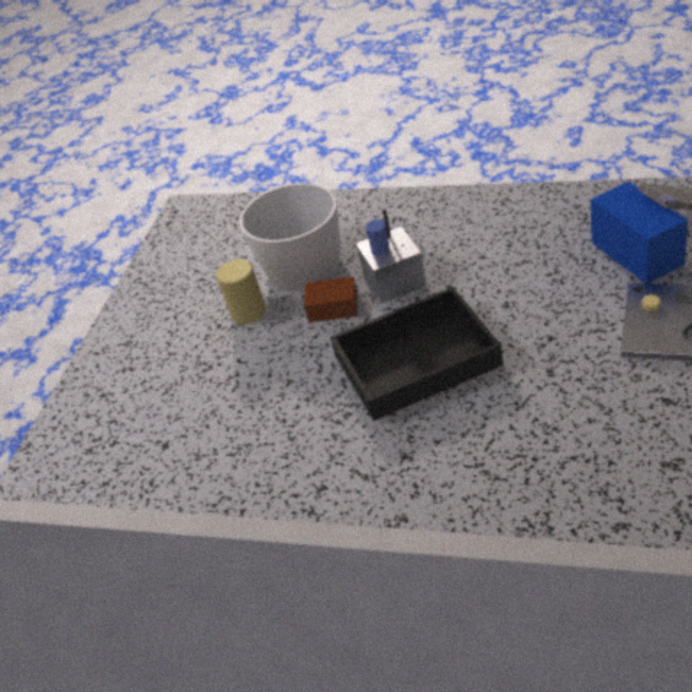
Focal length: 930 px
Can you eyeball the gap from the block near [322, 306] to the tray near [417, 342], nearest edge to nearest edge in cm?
5.2
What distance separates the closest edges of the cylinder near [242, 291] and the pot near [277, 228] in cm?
1.9
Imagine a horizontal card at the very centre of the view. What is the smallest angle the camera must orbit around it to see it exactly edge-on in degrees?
42
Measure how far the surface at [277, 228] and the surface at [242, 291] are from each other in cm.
15.0
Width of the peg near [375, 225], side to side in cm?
2.5
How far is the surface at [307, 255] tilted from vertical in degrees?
7
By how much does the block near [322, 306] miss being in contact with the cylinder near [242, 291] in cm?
5.8
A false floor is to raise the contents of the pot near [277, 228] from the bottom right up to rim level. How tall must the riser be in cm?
9.0
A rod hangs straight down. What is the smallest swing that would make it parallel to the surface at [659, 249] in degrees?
0
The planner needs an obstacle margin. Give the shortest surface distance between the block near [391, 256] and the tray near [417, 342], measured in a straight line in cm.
5.6
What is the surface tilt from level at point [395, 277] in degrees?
90
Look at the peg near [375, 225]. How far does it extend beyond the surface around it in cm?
3.8
